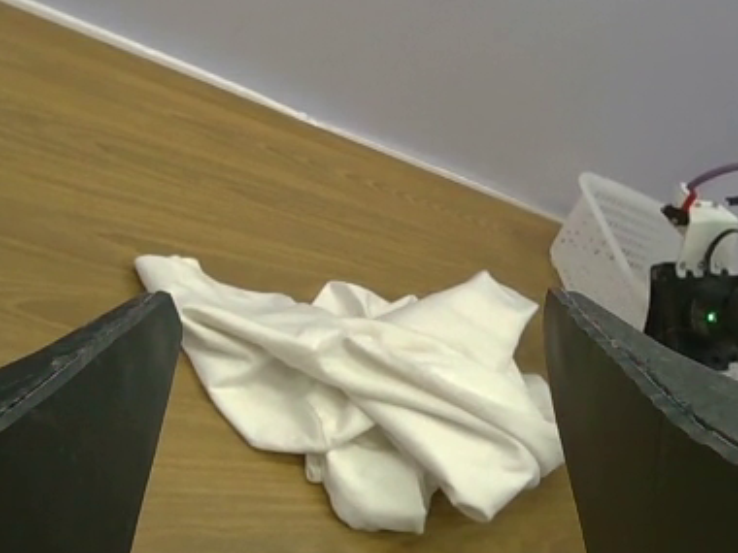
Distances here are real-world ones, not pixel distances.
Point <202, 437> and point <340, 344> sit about 108 mm from each other.
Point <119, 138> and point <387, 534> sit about 373 mm from each other.
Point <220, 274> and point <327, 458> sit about 169 mm from each other.
